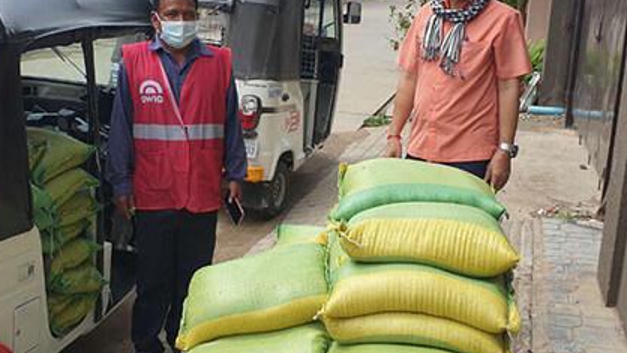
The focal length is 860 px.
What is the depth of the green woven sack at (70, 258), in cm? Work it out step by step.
Opposite edges: (47, 263), (98, 247)
True size ≈ 25.5 cm
Size in pixels = √((98 - 47)² + (263 - 247)²) = 53 px
Depth = focal length × true size / size in pixels = 860 × 25.5 / 53 = 413.8 cm
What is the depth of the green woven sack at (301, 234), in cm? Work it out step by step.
Opposite edges: (275, 233), (327, 234)
True size ≈ 20.6 cm
Size in pixels = √((327 - 275)² + (234 - 233)²) = 52 px
Depth = focal length × true size / size in pixels = 860 × 20.6 / 52 = 340.7 cm
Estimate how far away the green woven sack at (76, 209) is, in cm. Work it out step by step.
Opposite edges: (54, 215), (99, 205)
True size ≈ 22.4 cm
Size in pixels = √((99 - 54)² + (215 - 205)²) = 46 px
Depth = focal length × true size / size in pixels = 860 × 22.4 / 46 = 418.8 cm
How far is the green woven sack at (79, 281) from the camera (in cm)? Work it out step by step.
Opposite edges: (48, 284), (102, 276)
True size ≈ 25.9 cm
Size in pixels = √((102 - 48)² + (284 - 276)²) = 55 px
Depth = focal length × true size / size in pixels = 860 × 25.9 / 55 = 405.0 cm
